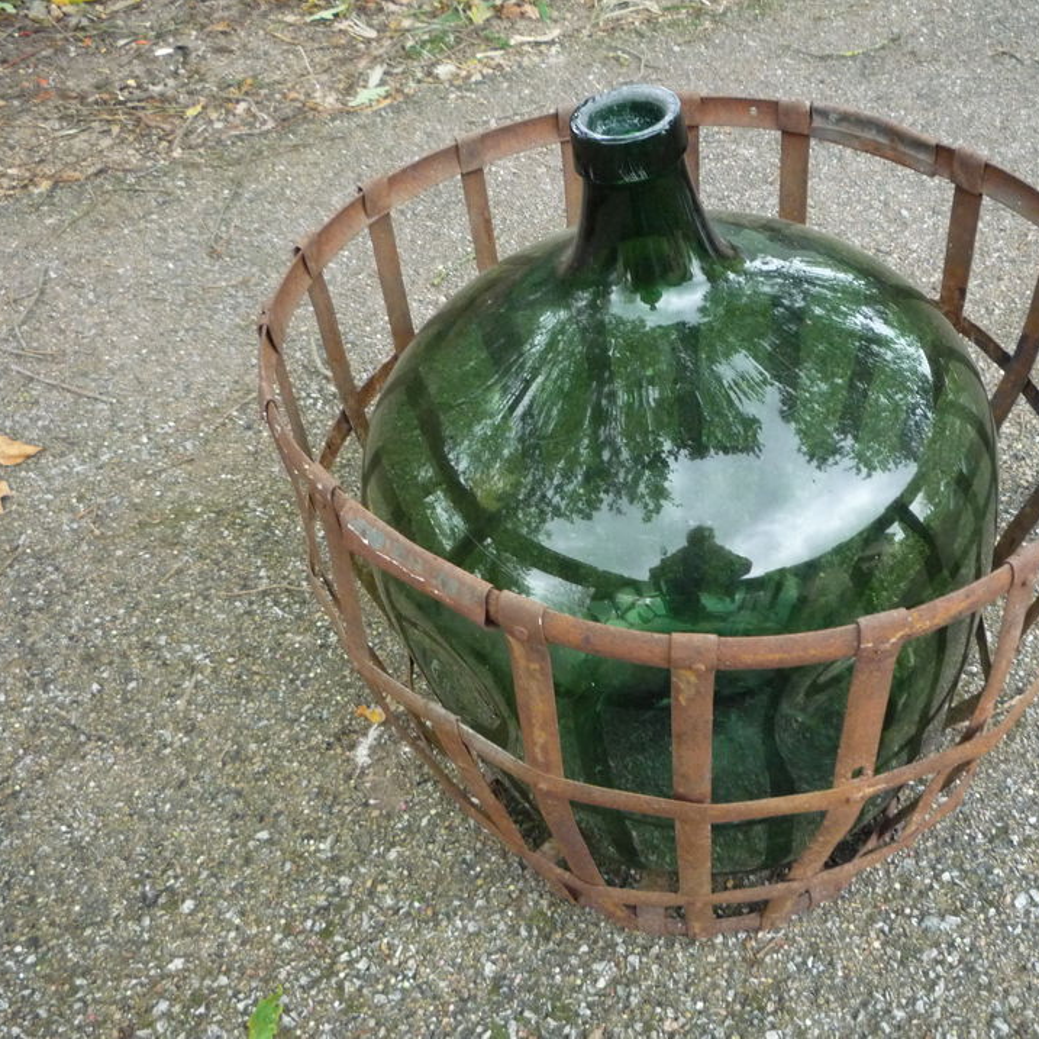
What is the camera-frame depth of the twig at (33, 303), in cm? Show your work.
Opposite edges: (48, 268), (18, 342)
Real size across the line of sight ≈ 10.5 cm
Apparent size = √((48 - 18)² + (342 - 268)²) = 80 px
Focal length ≈ 1250 px
Distance = focal length · real size / apparent size = 1250 · 10.5 / 80 = 164.1 cm
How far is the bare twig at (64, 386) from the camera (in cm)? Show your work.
Opposite edges: (7, 367), (110, 403)
Real size across the line of sight ≈ 13.3 cm
Apparent size = √((110 - 7)² + (403 - 367)²) = 109 px
Distance = focal length · real size / apparent size = 1250 · 13.3 / 109 = 152.5 cm
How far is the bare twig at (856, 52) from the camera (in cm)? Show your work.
Opposite edges: (804, 56), (902, 38)
Real size across the line of sight ≈ 17.2 cm
Apparent size = √((902 - 804)² + (56 - 38)²) = 100 px
Distance = focal length · real size / apparent size = 1250 · 17.2 / 100 = 215.0 cm
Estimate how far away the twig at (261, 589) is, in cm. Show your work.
Opposite edges: (225, 593), (309, 588)
Real size across the line of sight ≈ 8.7 cm
Apparent size = √((309 - 225)² + (593 - 588)²) = 84 px
Distance = focal length · real size / apparent size = 1250 · 8.7 / 84 = 129.5 cm
